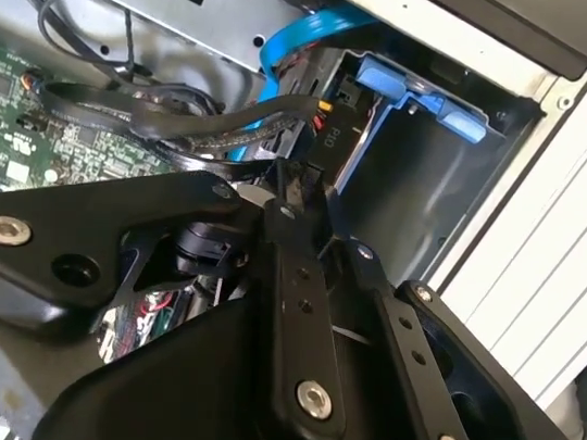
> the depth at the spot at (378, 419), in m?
Maybe 0.077 m.
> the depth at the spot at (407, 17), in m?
Maybe 0.126 m.
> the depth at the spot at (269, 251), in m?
Maybe 0.098 m.
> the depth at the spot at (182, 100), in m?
Maybe 0.274 m.
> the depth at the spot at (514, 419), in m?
Maybe 0.086 m.
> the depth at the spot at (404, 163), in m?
Maybe 0.231 m.
